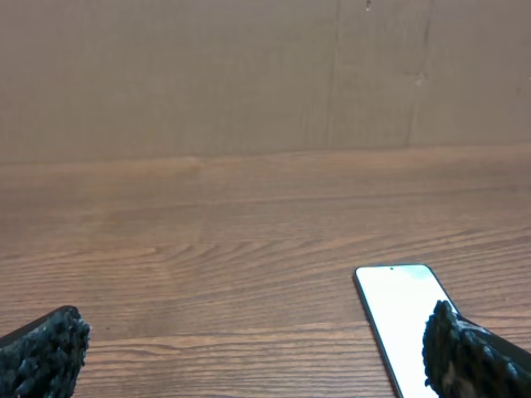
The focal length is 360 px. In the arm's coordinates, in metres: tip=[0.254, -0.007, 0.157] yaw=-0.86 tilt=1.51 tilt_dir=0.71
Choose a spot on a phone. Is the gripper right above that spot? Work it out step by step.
Phone: at (405, 321)
Going straight down, the gripper lands: below the image
Gap right in the image ≈ 0.120 m
Gap up in the image ≈ 0.143 m
Image right, in the arm's axes = (cos(yaw), sin(yaw)) = (cos(-0.86), sin(-0.86)) = (0.652, -0.758)
Image up, in the arm's axes = (-sin(yaw), cos(yaw)) = (0.758, 0.652)
Move = gap right × image right + gap up × image up = 0.120 × (0.652, -0.758) + 0.143 × (0.758, 0.652) = (0.187, 0.002) m
Target = tip + move = (0.254, -0.007) + (0.187, 0.002) = (0.441, -0.005) m
Distance to move = √(0.187² + 0.002²) = 0.187 m
Lined up (within 0.02 m)? 0.187 ≥ 0.02, so no
